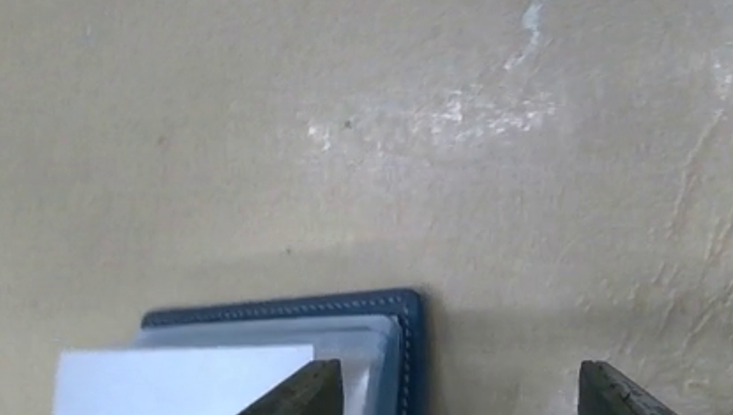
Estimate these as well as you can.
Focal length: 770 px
distance from the spot at (27,99) to the spot at (479,316) (metres)? Roughly is fine.

0.18 m

Checking: how far is the spot at (142,272) from my camera right now (metres)? Roughly is fine.

0.26 m

Which one is less deep in the scene, the spot at (479,316) or the spot at (209,6)?

the spot at (479,316)

Tell me how far into the scene the spot at (364,89) sits, measured from the camera. Measure in metres. Roughly is fine.

0.21 m

What's the distance to the spot at (634,359) from the camera position (metres)? Roughly is fine.

0.18 m

